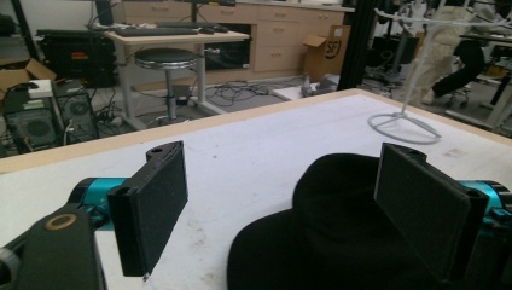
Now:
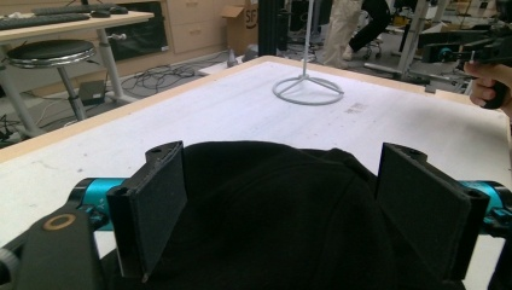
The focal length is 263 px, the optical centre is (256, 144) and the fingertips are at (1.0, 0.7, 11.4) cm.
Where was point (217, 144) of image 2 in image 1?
[355, 156]
